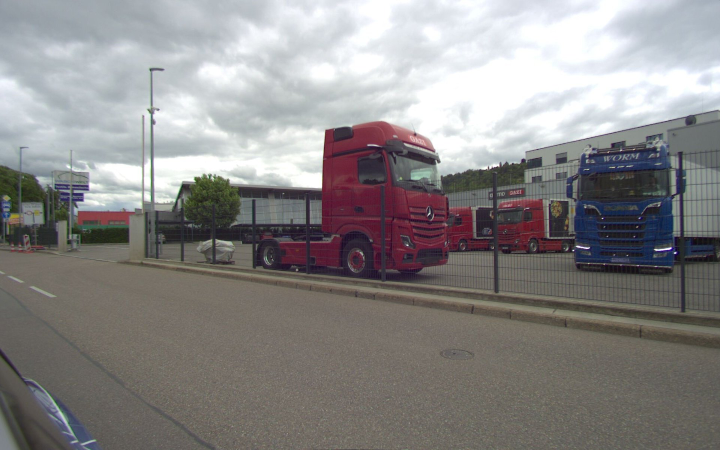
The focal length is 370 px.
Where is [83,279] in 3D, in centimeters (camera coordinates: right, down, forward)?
(-867, 175, 1196)

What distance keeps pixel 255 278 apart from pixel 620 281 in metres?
9.11

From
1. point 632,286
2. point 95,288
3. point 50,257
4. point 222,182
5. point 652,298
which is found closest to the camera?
point 652,298

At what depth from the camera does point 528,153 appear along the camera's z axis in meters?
78.6

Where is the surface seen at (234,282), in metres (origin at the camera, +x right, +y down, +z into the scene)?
(-3.36, 1.59, 10.46)

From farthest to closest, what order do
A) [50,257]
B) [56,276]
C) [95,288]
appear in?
1. [50,257]
2. [56,276]
3. [95,288]

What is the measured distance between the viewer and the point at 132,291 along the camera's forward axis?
929 centimetres

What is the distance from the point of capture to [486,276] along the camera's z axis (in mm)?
9861

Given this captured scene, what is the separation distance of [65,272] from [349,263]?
12.2m

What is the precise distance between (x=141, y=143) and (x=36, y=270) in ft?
23.1

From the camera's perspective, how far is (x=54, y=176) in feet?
173

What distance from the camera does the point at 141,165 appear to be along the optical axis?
1850 centimetres

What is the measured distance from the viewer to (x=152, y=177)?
60.1 ft

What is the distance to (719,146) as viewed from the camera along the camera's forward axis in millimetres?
29279

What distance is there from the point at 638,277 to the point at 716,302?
4.36 m

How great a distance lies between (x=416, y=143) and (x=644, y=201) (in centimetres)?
682

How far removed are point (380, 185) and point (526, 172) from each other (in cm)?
7958

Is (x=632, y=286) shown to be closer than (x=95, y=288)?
Yes

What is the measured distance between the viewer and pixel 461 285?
8187mm

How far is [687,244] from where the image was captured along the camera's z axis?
495 cm

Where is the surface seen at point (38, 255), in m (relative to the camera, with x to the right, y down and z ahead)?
(-21.03, 2.08, 24.93)

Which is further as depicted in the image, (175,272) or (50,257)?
(50,257)
